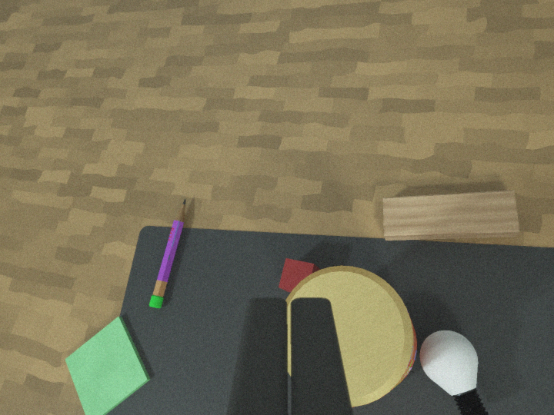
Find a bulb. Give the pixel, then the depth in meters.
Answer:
(453, 369), 0.273 meters

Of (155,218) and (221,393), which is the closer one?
(221,393)

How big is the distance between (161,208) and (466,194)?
28.1cm

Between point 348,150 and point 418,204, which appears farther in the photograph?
point 348,150

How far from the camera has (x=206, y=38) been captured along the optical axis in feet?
1.595

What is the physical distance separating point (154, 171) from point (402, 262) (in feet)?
0.872

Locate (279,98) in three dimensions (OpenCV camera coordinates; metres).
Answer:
(0.003, -0.109, 0.428)

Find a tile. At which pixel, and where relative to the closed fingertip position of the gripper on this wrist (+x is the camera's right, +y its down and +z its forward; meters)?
(107,369), offset (-0.156, 0.118, 0.280)

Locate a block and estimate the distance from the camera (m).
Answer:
[295,273], 0.338 m

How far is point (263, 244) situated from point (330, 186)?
0.258 ft

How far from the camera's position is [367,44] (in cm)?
41.5

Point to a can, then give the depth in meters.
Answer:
[364,329], 0.226 meters

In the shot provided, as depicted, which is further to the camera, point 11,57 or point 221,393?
point 11,57

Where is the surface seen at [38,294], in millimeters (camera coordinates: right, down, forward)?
(-247, 91, 444)

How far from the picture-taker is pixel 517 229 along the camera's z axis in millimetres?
305

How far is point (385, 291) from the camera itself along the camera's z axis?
229 mm

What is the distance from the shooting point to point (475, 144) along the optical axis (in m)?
0.351

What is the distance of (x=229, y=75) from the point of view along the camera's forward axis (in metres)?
0.458

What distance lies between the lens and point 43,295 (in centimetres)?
44.1

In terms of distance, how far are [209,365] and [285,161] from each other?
19.3 cm

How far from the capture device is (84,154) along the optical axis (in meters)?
0.488

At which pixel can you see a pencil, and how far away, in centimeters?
[168,259], 39.6 centimeters
